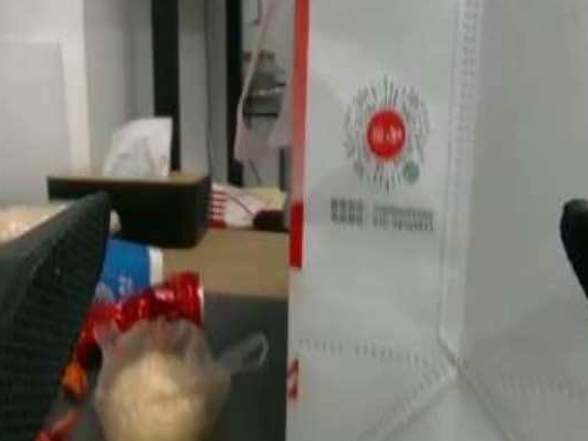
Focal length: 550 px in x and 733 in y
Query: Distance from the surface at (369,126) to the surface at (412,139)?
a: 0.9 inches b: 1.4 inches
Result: a: 0.9 inches
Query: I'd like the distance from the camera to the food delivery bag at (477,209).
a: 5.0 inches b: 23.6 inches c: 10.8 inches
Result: c: 10.8 inches
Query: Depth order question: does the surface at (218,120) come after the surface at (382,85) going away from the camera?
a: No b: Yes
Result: b: Yes
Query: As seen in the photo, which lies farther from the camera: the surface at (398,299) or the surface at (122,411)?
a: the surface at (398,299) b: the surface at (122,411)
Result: b: the surface at (122,411)
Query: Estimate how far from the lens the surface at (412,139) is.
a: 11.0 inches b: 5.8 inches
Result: a: 11.0 inches
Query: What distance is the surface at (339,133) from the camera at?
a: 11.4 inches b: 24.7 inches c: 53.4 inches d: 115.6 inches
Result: a: 11.4 inches
